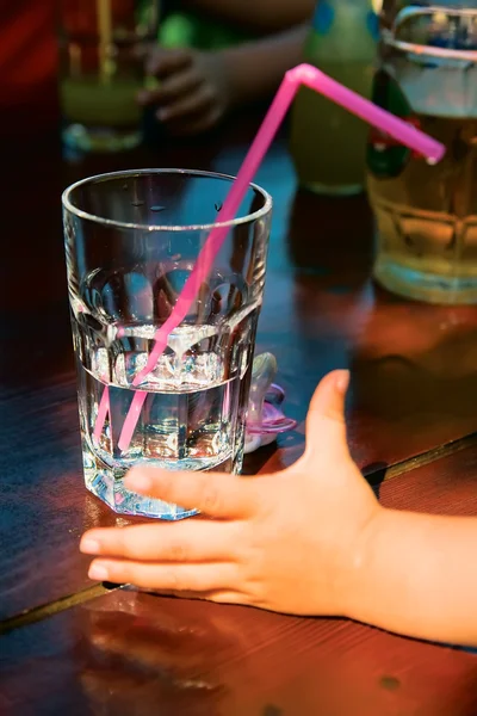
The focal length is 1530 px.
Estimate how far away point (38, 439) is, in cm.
63.7
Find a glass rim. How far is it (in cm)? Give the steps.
Pixel: (163, 228)
Edges: (61, 199), (271, 204)
Size in the image = √((271 − 61)² + (204 − 199)²) = 210 px
Physical size ≈ 8.0 cm
Depth = focal length × physical size / size in the image = 1530 × 8.0 / 210 = 58.3 cm
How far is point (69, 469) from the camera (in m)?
0.61
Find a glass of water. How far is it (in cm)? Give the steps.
Pixel: (138, 301)
Edges: (155, 516), (165, 170)
Size in the image = √((165 − 155)² + (516 − 170)²) = 346 px
Physical size ≈ 13.6 cm
Depth = focal length × physical size / size in the image = 1530 × 13.6 / 346 = 60.1 cm
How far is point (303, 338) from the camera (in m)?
0.75
